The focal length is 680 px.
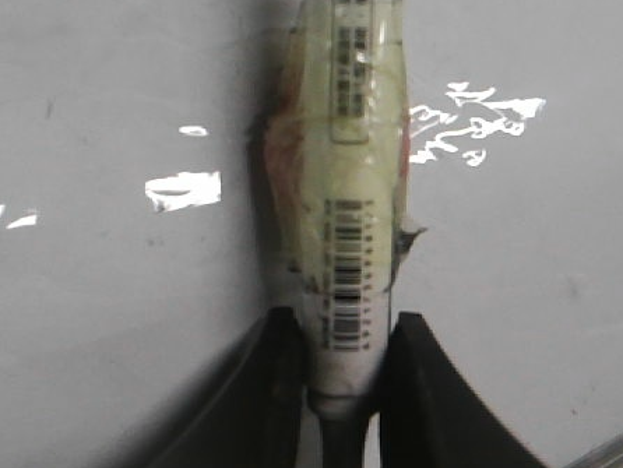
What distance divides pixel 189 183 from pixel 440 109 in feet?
0.182

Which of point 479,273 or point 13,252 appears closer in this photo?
point 13,252

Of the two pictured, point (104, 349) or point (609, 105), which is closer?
point (104, 349)

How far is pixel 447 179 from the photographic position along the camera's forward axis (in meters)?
0.144

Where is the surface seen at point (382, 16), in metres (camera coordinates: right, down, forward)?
(0.010, -0.030, 0.091)

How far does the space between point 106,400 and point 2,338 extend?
0.064 feet

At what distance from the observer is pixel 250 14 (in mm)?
119

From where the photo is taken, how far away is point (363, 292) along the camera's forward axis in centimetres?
10.0

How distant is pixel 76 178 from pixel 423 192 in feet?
0.223

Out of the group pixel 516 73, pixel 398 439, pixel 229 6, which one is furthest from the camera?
pixel 516 73

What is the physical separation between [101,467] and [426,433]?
2.55 inches

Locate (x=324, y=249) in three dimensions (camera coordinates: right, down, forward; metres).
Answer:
(0.002, 0.002, 0.098)

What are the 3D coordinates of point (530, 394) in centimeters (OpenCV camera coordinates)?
(5.1, 3.7, 16.3)

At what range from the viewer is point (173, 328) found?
0.122 m

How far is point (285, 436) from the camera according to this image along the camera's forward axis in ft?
0.297

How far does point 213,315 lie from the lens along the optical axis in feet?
0.408

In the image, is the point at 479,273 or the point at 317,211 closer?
the point at 317,211

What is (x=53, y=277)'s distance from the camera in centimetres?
11.2

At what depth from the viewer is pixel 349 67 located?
0.091 metres

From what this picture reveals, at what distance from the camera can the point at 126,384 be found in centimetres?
12.0

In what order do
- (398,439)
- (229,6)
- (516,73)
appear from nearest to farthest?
1. (398,439)
2. (229,6)
3. (516,73)

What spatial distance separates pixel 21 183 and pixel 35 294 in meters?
0.017

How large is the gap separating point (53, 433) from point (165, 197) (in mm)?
41
